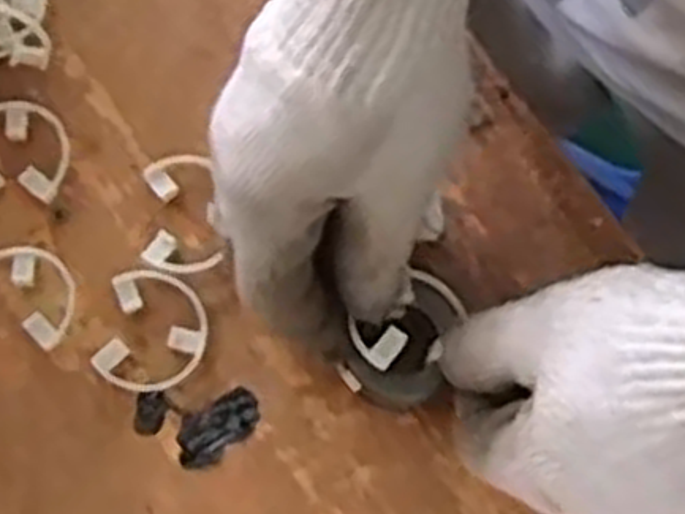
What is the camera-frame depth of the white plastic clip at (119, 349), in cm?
46.9
